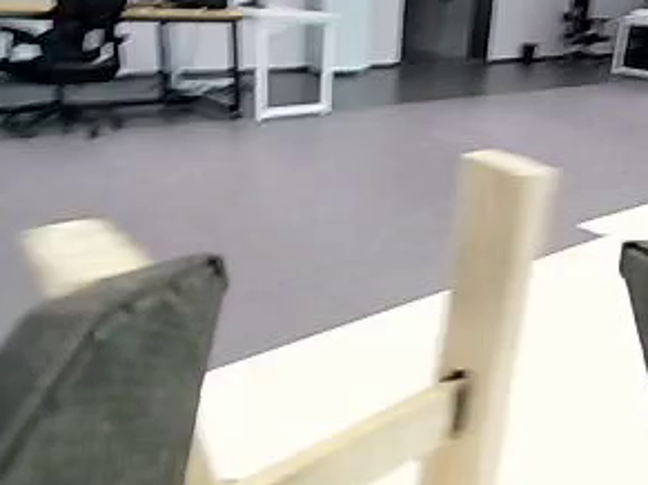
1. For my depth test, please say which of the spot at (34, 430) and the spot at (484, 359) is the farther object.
spot at (484, 359)
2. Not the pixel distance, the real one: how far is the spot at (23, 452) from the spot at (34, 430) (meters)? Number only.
0.002
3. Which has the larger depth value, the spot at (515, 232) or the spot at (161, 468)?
spot at (515, 232)
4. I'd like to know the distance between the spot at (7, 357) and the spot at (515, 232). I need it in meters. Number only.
0.170
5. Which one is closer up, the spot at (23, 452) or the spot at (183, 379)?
spot at (23, 452)
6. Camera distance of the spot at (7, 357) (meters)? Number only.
0.068
